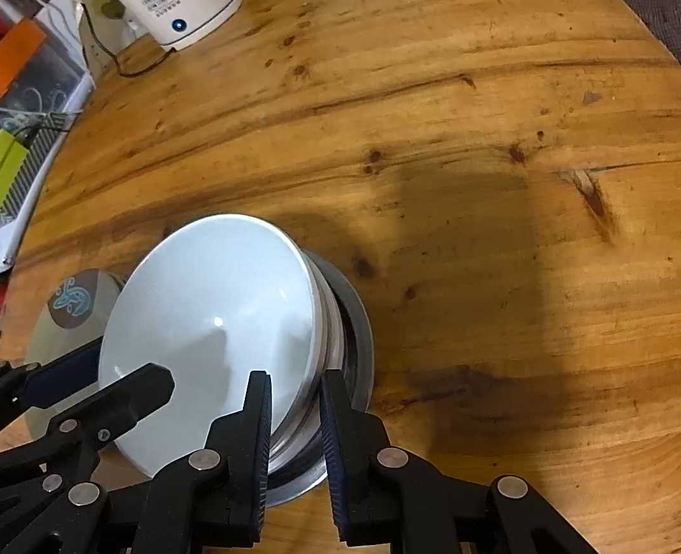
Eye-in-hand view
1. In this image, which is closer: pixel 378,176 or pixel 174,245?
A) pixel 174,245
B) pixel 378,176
A
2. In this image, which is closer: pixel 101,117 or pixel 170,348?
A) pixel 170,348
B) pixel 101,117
A
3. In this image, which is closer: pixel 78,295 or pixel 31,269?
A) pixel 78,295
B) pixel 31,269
A
